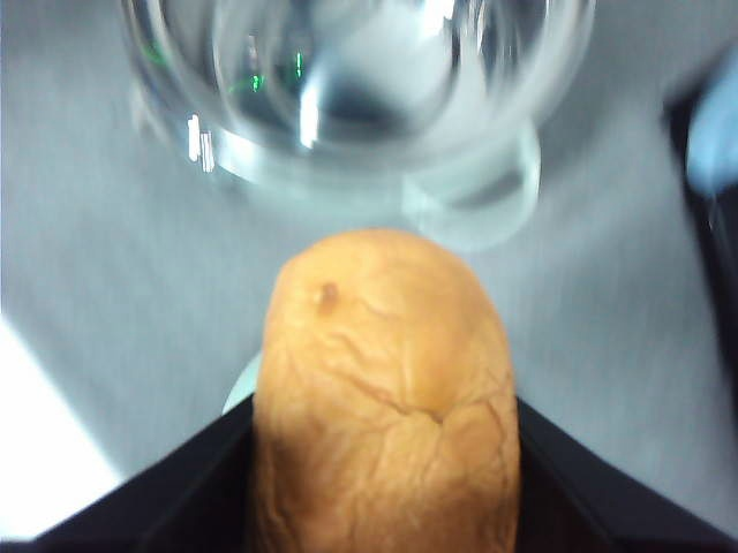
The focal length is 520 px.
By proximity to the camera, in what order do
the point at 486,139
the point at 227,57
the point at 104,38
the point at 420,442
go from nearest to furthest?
the point at 420,442 → the point at 486,139 → the point at 227,57 → the point at 104,38

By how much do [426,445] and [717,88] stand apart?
0.298m

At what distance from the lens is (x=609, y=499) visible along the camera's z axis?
7.4cm

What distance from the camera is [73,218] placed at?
37.7 cm

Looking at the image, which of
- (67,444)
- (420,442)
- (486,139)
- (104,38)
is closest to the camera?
(420,442)

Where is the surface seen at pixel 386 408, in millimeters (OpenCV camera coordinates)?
(1, 21, 81)

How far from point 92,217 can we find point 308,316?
348 mm

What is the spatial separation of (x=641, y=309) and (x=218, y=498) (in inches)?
14.56

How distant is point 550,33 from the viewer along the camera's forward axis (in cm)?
26.0

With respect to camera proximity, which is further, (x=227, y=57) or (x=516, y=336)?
(x=516, y=336)

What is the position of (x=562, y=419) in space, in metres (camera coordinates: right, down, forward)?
(0.130, 0.103, 0.373)

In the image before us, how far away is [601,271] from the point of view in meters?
0.382

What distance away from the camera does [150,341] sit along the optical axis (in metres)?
0.371

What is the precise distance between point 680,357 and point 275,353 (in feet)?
1.225

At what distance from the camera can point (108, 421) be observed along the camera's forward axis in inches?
14.43

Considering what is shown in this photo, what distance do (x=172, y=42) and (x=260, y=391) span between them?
0.770 ft

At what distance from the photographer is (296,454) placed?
0.083 meters

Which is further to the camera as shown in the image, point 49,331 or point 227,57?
point 49,331

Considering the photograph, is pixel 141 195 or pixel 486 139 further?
pixel 141 195

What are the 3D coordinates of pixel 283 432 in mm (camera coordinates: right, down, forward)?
(-16, 26, 85)

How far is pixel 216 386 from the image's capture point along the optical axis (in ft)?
1.213

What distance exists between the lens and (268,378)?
0.304 ft

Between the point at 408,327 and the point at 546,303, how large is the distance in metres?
0.315
